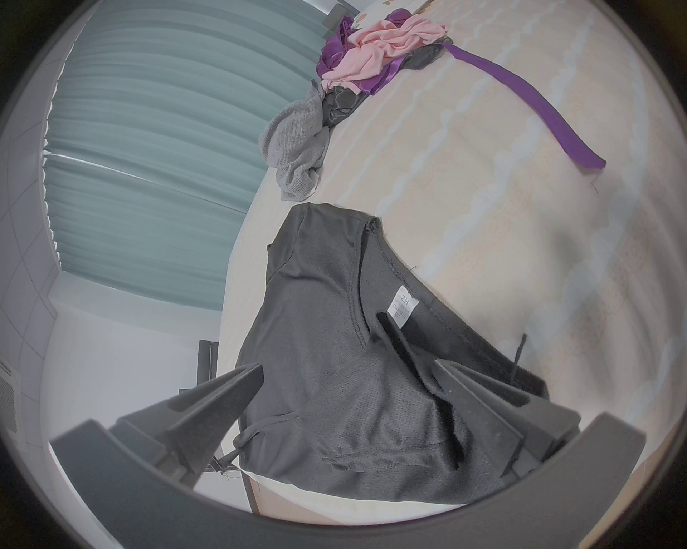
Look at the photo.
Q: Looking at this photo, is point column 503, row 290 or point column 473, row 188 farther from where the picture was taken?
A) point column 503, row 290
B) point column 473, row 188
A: B
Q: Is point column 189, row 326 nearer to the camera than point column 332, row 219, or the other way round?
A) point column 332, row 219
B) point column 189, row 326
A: A
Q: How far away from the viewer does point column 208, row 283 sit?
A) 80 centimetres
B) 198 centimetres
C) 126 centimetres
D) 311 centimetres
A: B
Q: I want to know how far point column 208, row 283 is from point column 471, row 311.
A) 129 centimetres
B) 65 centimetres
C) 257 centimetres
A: C
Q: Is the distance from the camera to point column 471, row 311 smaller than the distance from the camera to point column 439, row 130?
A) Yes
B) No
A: A
